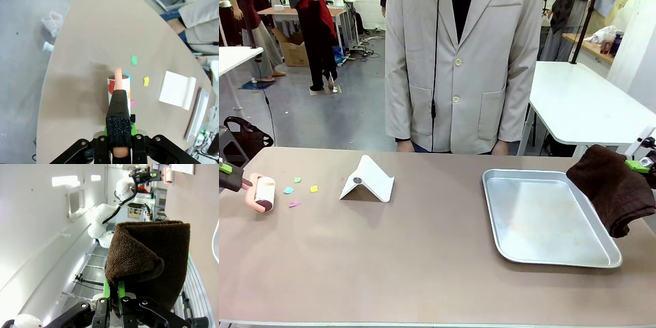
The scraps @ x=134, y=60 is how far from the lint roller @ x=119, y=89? Approximately 15.4 centimetres.
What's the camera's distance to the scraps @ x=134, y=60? About 30.3 centimetres.
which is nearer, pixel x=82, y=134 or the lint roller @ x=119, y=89 The lint roller @ x=119, y=89 is nearer the lens.
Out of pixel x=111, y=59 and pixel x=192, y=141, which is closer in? That would be pixel x=111, y=59.
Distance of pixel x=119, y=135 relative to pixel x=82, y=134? Close to 19.1 centimetres.
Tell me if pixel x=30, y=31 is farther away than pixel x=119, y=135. yes
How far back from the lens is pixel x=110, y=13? Its depth is about 24.8 centimetres.
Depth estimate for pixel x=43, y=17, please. Maybe 78.2 centimetres.
